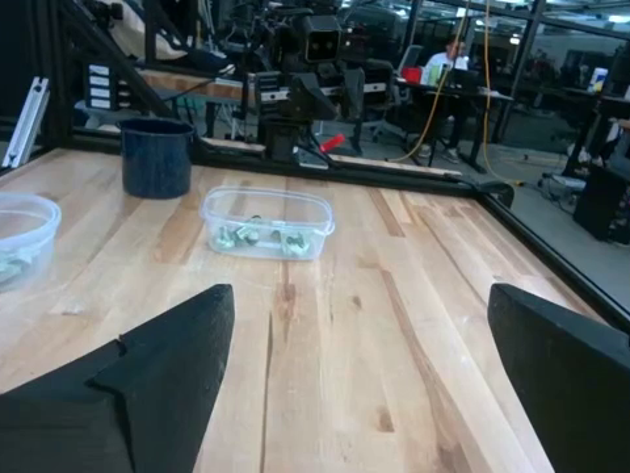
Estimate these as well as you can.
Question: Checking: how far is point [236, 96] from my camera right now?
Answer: roughly 162.5 centimetres

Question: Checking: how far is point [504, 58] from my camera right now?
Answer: roughly 352.1 centimetres

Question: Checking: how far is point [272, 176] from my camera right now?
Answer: roughly 72.2 centimetres

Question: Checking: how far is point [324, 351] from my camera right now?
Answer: roughly 34.8 centimetres

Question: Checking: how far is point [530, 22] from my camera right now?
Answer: roughly 344.1 centimetres

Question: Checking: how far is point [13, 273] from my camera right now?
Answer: roughly 35.7 centimetres

